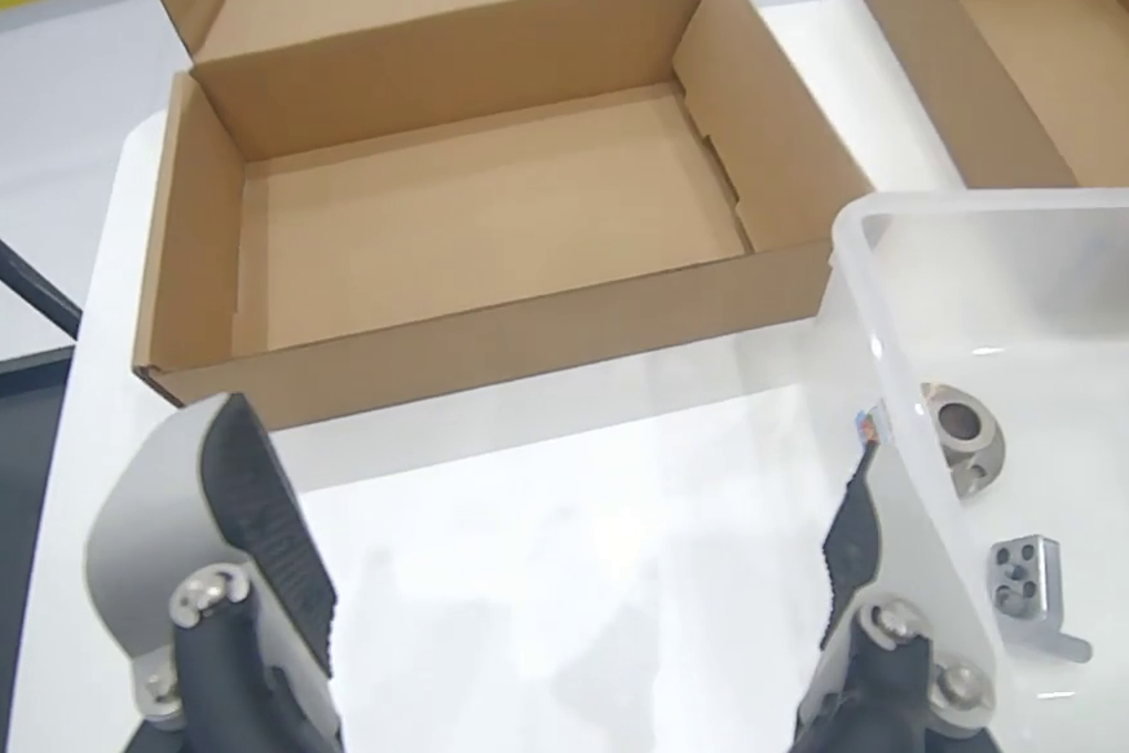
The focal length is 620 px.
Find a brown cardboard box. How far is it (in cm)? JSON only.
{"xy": [476, 127], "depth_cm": 39.1}
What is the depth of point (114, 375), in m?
0.320
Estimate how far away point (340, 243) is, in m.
0.353
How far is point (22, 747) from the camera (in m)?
0.247
